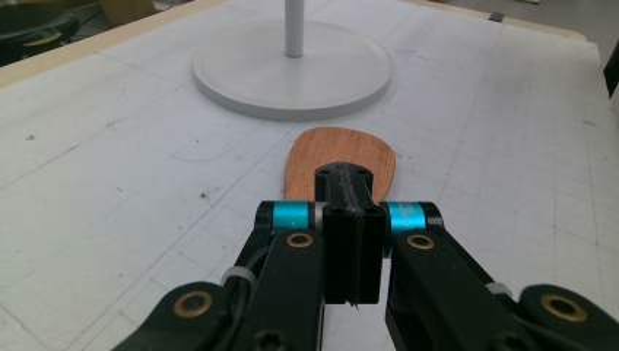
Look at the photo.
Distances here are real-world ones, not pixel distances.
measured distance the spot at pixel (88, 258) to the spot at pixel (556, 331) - 20.6 centimetres.
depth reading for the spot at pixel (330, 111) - 27.1 centimetres.
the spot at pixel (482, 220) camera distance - 20.6 centimetres.
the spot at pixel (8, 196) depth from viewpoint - 20.2 centimetres.
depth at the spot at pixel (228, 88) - 28.2 centimetres.
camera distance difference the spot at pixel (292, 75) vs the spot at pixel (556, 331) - 25.9 centimetres.
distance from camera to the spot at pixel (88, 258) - 17.5 centimetres.
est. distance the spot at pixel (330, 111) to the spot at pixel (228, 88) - 9.4 centimetres.
